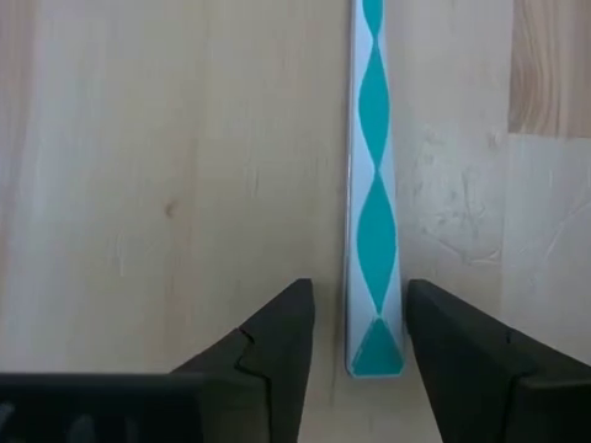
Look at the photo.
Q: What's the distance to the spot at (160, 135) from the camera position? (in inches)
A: 4.0 in
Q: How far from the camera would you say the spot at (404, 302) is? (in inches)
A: 4.0 in
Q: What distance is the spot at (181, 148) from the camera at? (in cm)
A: 10.1 cm
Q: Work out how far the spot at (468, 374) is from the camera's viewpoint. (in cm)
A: 6.9 cm
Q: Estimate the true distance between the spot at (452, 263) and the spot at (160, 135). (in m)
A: 0.079 m
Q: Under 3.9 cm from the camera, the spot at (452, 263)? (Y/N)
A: N
